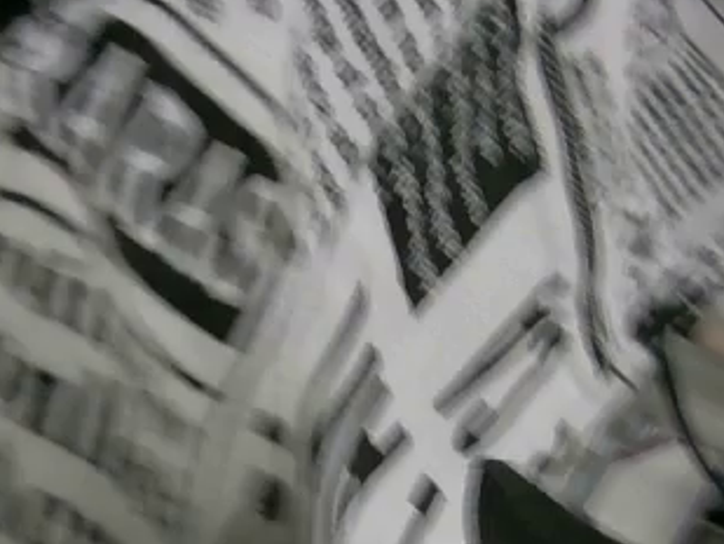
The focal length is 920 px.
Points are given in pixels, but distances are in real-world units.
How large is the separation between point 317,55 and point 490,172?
5.5 centimetres

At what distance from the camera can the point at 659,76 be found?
22.9 cm

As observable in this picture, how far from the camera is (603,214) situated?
229 millimetres

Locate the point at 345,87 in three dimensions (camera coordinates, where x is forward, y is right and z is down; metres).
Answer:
(0.155, -0.003, -0.030)

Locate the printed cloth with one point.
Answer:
[265, 268]

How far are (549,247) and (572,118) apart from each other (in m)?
0.029

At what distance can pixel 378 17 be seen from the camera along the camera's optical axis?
0.158 meters

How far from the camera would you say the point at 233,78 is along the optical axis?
137 millimetres

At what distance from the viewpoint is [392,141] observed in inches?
6.58

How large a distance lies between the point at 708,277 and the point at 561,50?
104 mm

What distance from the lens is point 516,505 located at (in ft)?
0.382

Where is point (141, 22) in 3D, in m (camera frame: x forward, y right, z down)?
(0.122, -0.029, -0.033)

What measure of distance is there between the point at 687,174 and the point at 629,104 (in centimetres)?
3.6

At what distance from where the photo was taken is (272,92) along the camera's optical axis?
0.466 feet

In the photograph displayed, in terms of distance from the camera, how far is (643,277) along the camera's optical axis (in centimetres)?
25.3
